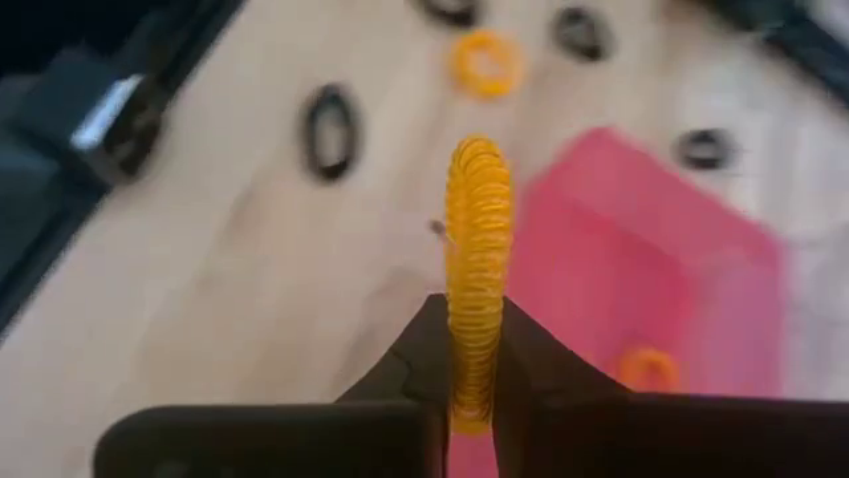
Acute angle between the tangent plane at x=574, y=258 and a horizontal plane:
1°
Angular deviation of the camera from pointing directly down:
24°
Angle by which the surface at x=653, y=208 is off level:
83°
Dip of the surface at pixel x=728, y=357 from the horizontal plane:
87°
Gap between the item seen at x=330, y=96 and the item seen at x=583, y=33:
195 mm
